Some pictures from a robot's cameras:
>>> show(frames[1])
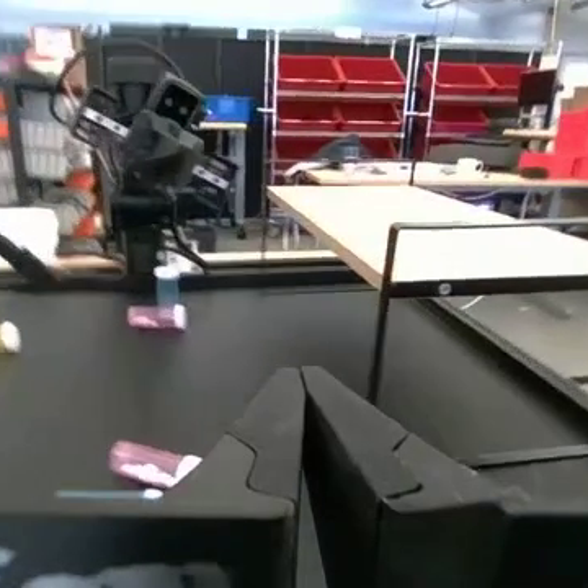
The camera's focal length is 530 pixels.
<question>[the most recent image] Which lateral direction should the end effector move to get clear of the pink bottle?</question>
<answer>right</answer>
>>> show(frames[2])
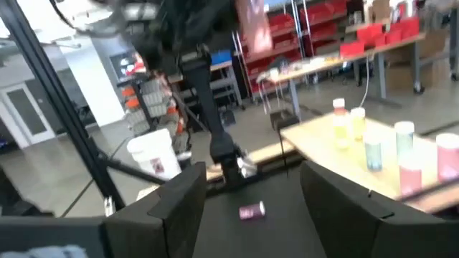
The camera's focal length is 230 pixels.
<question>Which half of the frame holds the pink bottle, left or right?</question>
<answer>right</answer>
